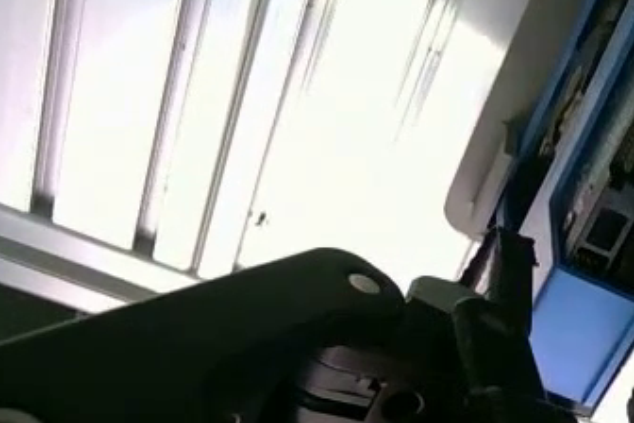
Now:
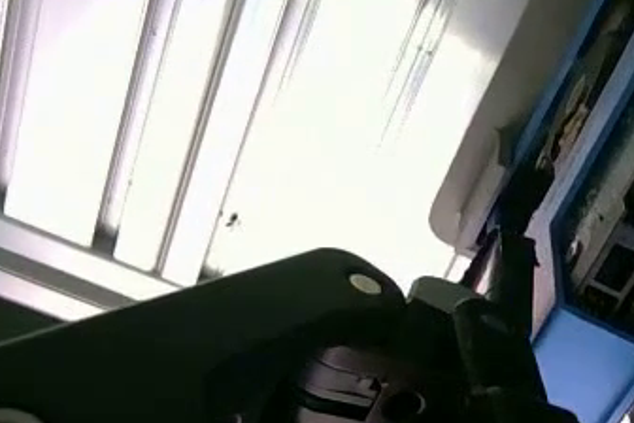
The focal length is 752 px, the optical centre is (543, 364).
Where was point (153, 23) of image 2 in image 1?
[183, 39]
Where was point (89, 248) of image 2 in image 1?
[130, 250]
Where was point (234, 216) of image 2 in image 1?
[263, 215]
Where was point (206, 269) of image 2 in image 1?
[238, 266]
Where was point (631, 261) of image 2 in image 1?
[618, 223]
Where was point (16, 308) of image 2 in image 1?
[57, 308]
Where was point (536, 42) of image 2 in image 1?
[538, 37]
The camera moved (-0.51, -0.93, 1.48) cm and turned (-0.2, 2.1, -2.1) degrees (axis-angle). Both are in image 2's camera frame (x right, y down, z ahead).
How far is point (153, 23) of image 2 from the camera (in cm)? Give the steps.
Same point in image 1: (183, 39)
Lens distortion: small
Without the rotation = (183, 39) rotated by (0.2, -2.1, 2.1) degrees = (160, 16)
Disparity in x = 160 - 153 = 7 px, too small to triangulate
Depth ≈ 24.9 cm
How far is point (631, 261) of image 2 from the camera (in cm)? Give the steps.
Same point in image 1: (618, 223)
Lens distortion: small
Without the rotation = (618, 223) rotated by (0.2, -2.1, 2.1) degrees = (595, 223)
Disparity in y = 223 - 261 = -38 px
Pixels from centre = 223 - 364 = -141 px
Depth = (focal length · move down - pixels from centre · move ahead) / disparity = (752 · (-0.93) - (-141) · 1.48) / (-38) = (-699.36 - (-208.68)) / (-38) = -490.68 / (-38) = 12.9 cm
